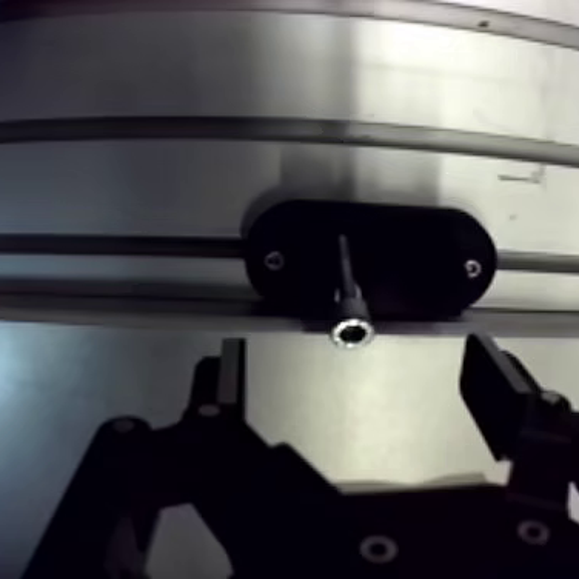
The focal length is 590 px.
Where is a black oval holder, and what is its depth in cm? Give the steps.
Pixel: (428, 265)
Edges: (244, 258), (497, 267)
Size in pixels = √((497 − 244)² + (267 − 258)²) = 253 px
Physical size ≈ 10.4 cm
Depth = focal length × physical size ÷ size in pixels = 590 × 10.4 ÷ 253 = 24.3 cm
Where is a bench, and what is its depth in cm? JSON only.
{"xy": [66, 185], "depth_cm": 22.9}
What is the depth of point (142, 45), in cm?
20.2
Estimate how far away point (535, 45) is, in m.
0.20
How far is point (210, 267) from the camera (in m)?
0.24
